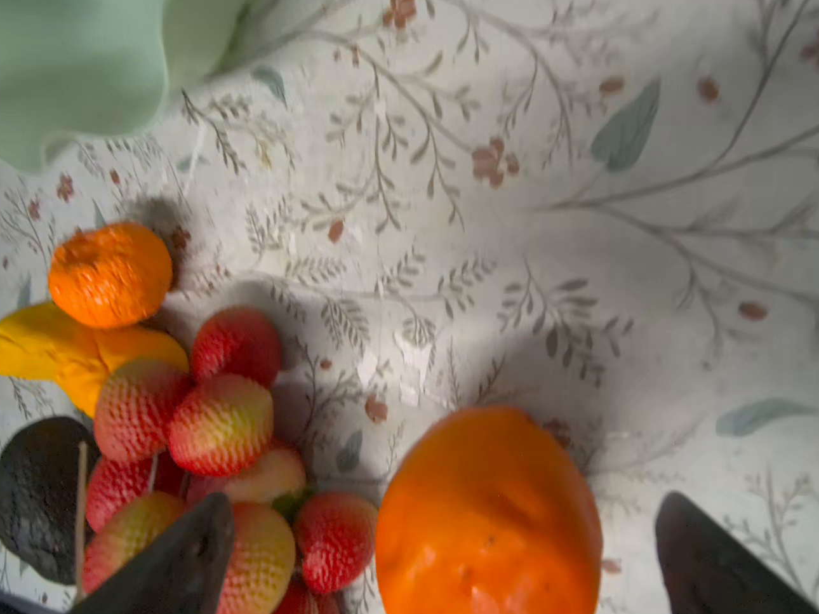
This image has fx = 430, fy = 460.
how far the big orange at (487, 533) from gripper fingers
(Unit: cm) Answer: The big orange at (487, 533) lies roughly 2.3 centimeters from the fingertips.
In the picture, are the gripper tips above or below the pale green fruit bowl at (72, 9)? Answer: The gripper tips appear below the pale green fruit bowl at (72, 9) in the picture.
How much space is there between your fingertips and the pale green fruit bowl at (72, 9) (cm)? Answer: Right now, the pale green fruit bowl at (72, 9) is 31.1 centimeters from the gripper tips.
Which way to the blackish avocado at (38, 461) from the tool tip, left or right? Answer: The blackish avocado at (38, 461) lies to the gripper's left.
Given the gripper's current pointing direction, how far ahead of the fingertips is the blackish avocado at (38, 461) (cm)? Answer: Looking down the gripper's axis, the fingertips are behind the blackish avocado at (38, 461) by 10.4 centimeters.
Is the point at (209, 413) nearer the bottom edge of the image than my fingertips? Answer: No.
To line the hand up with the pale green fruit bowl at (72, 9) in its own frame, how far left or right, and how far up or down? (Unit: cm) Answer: To center the pale green fruit bowl at (72, 9) on the tool axis, the gripper moves 20.3 centimeters to the left and 10.3 centimeters up.
